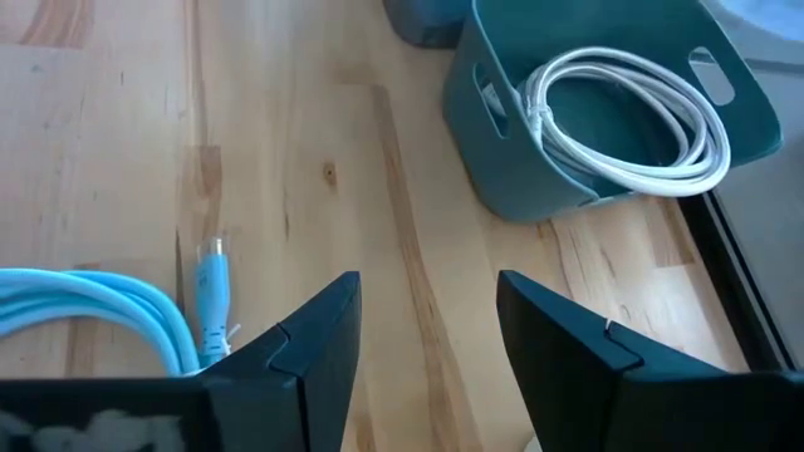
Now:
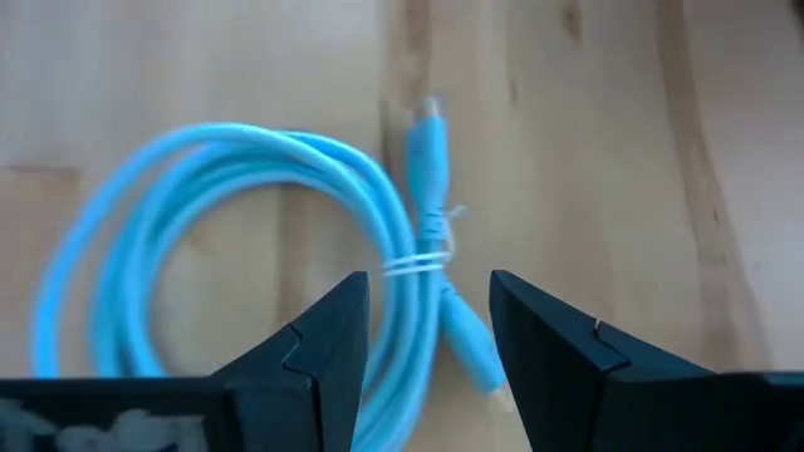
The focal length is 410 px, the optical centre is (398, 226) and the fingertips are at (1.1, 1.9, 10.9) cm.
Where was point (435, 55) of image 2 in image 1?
[224, 200]
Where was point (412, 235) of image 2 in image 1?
[196, 352]
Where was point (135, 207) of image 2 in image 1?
out of view
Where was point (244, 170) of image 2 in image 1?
[31, 306]
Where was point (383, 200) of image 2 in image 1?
[170, 324]
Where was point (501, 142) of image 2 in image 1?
[276, 269]
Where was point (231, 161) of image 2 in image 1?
[18, 299]
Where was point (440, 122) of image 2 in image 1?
[223, 257]
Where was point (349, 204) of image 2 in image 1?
[138, 329]
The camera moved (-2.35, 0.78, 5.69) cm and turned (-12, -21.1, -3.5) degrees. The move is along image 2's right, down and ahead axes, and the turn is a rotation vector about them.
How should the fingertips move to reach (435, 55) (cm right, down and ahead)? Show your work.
Match in image 1: (224, 200)
Lens distortion: small
With the camera's turn undone = (224, 200) rotated by (12, 21.1, 3.5) degrees = (386, 110)
Shift in y = 110 − 55 = 55 px
Pixels from centre = 110 − 226 = -116 px
Depth = (focal length × move down − pixels from centre × move ahead) / shift = (410 × 0.78 − (-116) × 5.69) / 55 = (319.8 − (-660.04)) / 55 = 979.84 / 55 = 17.8 cm
Right of the camera = (x − centre x) × depth / focal length = (435 − 398) × 17.8 / 410 = 1.6 cm
Down from the camera = (y − centre y) × depth / focal length = (55 − 226) × 17.8 / 410 = -7.4 cm
Offset = (right, down, depth) − fingertips = (1.6, -7.4, 17.8) − (1.1, 1.9, 10.9) = (0.5, -9.3, 6.9) cm
Would closing now pinch that exact spot? no
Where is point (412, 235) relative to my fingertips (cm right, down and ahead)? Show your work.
Match in image 1: (196, 352)
Lens distortion: small
With the camera's turn undone = (196, 352) rotated by (12, 21.1, 3.5) degrees = (362, 247)
Shift in x = 362 − 412 = -50 px
Pixels from centre = 362 − 398 = -36 px
Depth = (focal length × move right − pixels from centre × move ahead) / shift = (410 × (-2.35) − (-36) × 5.69) / (-50) = (-963.5 − (-204.84)) / (-50) = -758.66 / (-50) = 15.2 cm
Right of the camera = (x − centre x) × depth / focal length = (412 − 398) × 15.2 / 410 = 0.5 cm
Down from the camera = (y − centre y) × depth / focal length = (235 − 226) × 15.2 / 410 = 0.3 cm
Offset = (right, down, depth) − fingertips = (0.5, 0.3, 15.2) − (1.1, 1.9, 10.9) = (-0.6, -1.6, 4.3) cm
Would closing now pinch that exact spot? no
